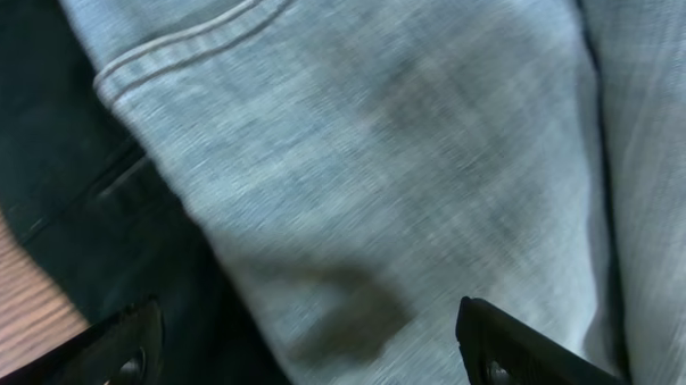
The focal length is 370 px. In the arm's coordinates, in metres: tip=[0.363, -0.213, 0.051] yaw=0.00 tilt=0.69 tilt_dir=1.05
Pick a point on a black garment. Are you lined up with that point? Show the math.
Black garment: at (100, 225)
Spot straight below the gripper: (286, 298)
Gap right in the picture ~ -0.058 m
Gap up in the picture ~ 0.023 m
Picture right, in the arm's axes = (cos(yaw), sin(yaw)) = (cos(0.00), sin(0.00)) = (1.000, 0.000)
Picture up, in the arm's axes = (-sin(yaw), cos(yaw)) = (0.000, 1.000)
Move = gap right * picture right + gap up * picture up = -0.058 * (1.000, 0.000) + 0.023 * (0.000, 1.000) = (-0.058, 0.023) m
New position = tip + move = (0.363, -0.213) + (-0.058, 0.023) = (0.305, -0.190) m
Distance to move = sqrt((-0.058)**2 + 0.023**2) = 0.062 m
Lined up (within 0.02 m)? 0.062 >= 0.02, so no
